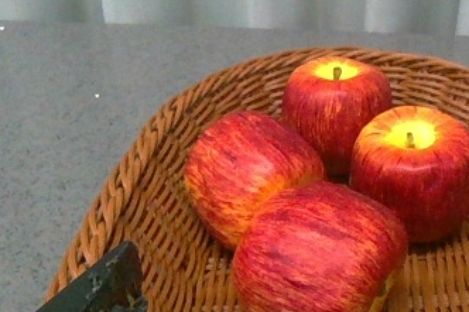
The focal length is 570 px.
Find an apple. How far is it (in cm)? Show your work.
Location: (318, 263)
Edge pixels: (249, 231), (384, 299)
Span in the image = √((384 - 249)² + (299 - 231)²) = 151 px
Actual span ≈ 6.1 cm
Depth = focal length · actual span / span in the image = 570 · 6.1 / 151 = 23.0 cm
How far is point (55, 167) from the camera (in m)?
0.387
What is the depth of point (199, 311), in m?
0.266
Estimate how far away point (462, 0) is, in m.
0.619
